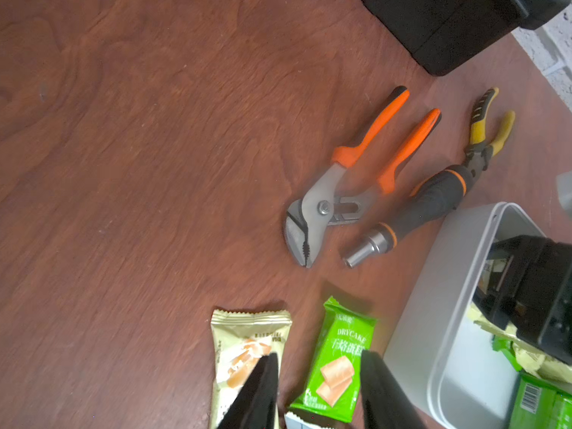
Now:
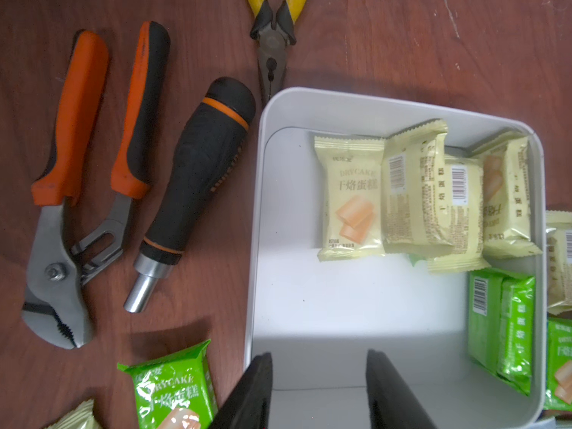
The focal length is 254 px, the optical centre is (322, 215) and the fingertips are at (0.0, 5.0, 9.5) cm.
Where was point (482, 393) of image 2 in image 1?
out of view
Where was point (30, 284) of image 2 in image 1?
[303, 204]
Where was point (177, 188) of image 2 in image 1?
[419, 208]
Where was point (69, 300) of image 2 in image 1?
[319, 231]
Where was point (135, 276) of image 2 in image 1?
[357, 242]
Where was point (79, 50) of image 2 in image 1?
[401, 97]
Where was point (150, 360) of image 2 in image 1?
[347, 308]
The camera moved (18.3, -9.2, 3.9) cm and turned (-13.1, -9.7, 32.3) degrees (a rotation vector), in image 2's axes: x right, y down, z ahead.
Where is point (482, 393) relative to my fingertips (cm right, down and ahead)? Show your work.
In image 1: out of view, so can't triangulate
Estimated depth ≈ 18.3 cm
Right of the camera ≈ 11.6 cm
Down from the camera ≈ 12.0 cm
Offset = (right, down, depth) - fingertips = (11.6, 12.0, 18.3) - (0.0, 5.0, 9.5) = (11.6, 7.0, 8.8) cm
Would closing now pinch that exact spot? no
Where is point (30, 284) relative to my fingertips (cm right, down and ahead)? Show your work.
In image 1: (303, 204)
Lens distortion: small
Corrected for the turn = (303, 204) rotated by (13.1, 9.7, -32.3) degrees = (325, 148)
Shift in x = 325 - 30 = 295 px
Pixels from centre = 325 - 322 = 3 px
Depth = (focal length · move right - pixels from centre · move ahead) / shift = (254 · 18.3 - 3 · 3.9) / 295 = (4648.2 - 11.7) / 295 = 4636.5 / 295 = 15.7 cm
Right of the camera ≈ -18.1 cm
Down from the camera ≈ 3.9 cm
Offset = (right, down, depth) - fingertips = (-18.1, 3.9, 15.7) - (0.0, 5.0, 9.5) = (-18.1, -1.1, 6.2) cm
Would closing now pinch that exact spot? no
